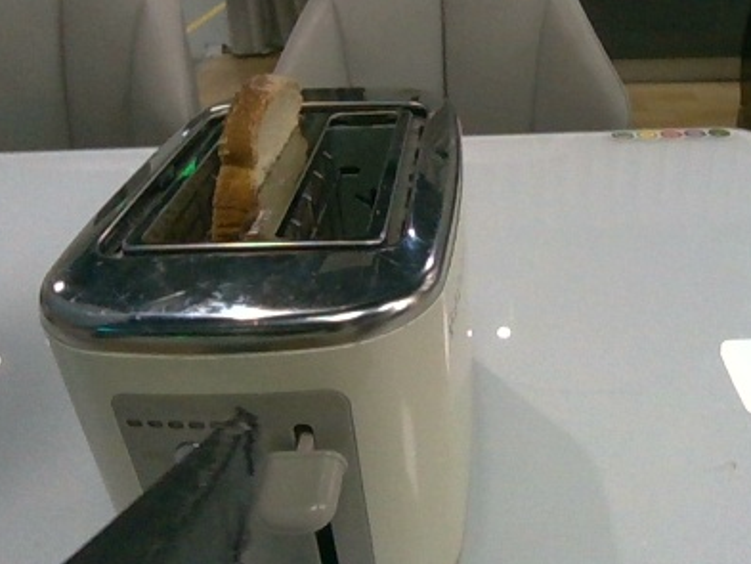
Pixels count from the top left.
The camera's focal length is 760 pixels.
- How far to go forward till I'm level with the bread at (262,148) in millimeters? Tell me briefly.
- About 234 millimetres, forward only.
- From the fingertips, how far forward (along the gripper axis) is the toaster in millimeters? Tell me briefly.
- About 127 millimetres, forward only.
- Please report the left/right offset of the bread at (262,148) from the gripper. [millimeters] Answer in a sentence.
- I'd say 101 millimetres left.
- From the wrist camera, does the toaster show up left or right of the gripper? Answer in a sentence.
- For the toaster, it's left.
